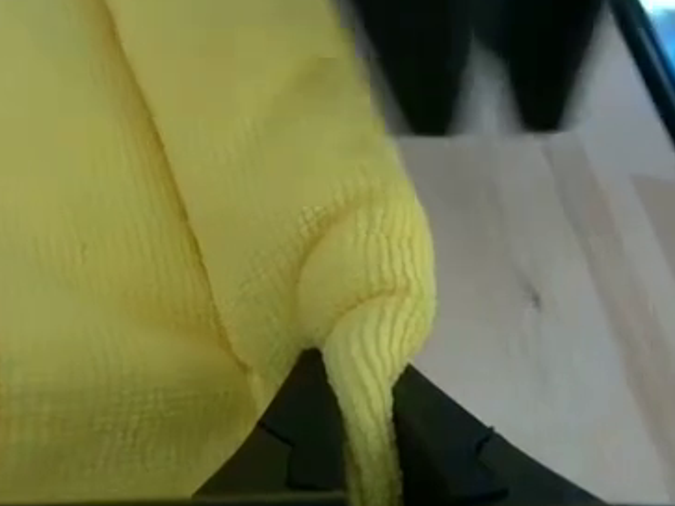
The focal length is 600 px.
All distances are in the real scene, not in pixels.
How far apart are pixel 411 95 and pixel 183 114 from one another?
50 mm

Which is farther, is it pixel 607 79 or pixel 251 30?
pixel 607 79

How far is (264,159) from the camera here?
11.4cm

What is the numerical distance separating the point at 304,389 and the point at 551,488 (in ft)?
0.118

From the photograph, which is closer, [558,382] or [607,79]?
[558,382]

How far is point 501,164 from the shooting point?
19.5cm

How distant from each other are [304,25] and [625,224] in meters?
0.151

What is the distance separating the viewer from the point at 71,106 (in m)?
0.122

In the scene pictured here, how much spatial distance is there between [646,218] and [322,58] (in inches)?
6.38

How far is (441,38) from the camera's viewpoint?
3.56 inches

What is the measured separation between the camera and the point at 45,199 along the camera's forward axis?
4.42 inches

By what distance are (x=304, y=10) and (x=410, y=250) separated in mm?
55

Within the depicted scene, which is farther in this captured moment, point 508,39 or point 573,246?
point 573,246

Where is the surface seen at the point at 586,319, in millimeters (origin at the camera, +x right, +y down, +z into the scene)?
(74, 20, 184)

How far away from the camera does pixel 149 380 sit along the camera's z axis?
105 mm

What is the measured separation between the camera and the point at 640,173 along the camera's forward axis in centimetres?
24.2

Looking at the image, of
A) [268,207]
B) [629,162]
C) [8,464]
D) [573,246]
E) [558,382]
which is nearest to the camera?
[8,464]

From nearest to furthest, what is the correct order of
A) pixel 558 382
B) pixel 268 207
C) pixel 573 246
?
pixel 268 207 → pixel 558 382 → pixel 573 246

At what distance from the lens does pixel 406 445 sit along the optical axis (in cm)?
7.3

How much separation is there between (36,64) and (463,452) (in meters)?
0.113

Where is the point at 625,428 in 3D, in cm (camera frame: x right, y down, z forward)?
(8.1, 5.0, 17.2)

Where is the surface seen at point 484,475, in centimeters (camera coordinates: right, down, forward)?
(1.5, 2.3, 6.3)

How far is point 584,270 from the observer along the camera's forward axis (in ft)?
0.636
